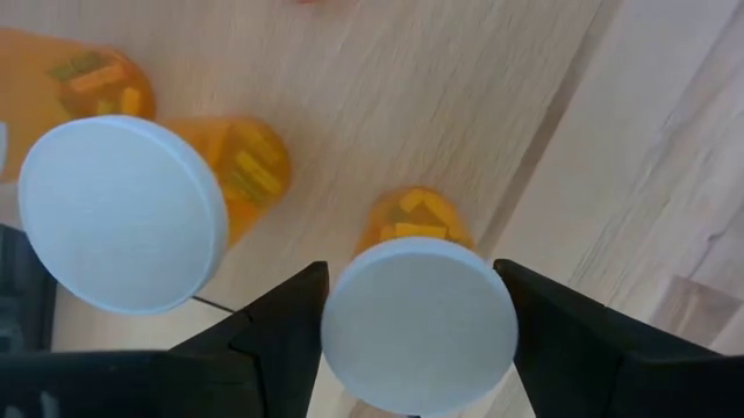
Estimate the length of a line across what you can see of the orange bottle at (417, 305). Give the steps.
True span ≈ 4.1 cm
Endpoints: (344, 269), (513, 352)
Apparent span = sqrt((513 - 344)^2 + (352 - 269)^2) = 188 px
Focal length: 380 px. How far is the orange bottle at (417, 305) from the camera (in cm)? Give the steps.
Depth = focal length * true span / apparent span = 380 * 4.1 / 188 = 8.3 cm
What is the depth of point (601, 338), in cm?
6.2
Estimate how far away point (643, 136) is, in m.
0.174
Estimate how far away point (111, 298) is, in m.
0.088
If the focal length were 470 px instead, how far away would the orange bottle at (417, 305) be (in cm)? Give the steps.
Depth = focal length * true span / apparent span = 470 * 4.1 / 188 = 10.2 cm
